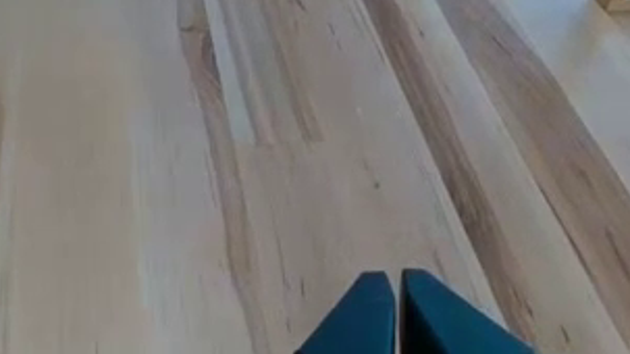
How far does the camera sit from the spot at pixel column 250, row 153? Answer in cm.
Along the camera's viewing axis, the spot at pixel column 250, row 153 is 29.3 cm out.

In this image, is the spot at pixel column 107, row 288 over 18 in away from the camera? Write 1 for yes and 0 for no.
0

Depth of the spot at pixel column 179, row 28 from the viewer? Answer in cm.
From where the picture was taken, the spot at pixel column 179, row 28 is about 34.4 cm away.

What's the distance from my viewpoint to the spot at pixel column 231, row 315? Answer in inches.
The distance between the lens and the spot at pixel column 231, row 315 is 9.5 in.

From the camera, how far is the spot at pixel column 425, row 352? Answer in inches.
The spot at pixel column 425, row 352 is at a depth of 3.1 in.

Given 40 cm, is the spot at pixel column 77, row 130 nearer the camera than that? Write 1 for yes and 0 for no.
1

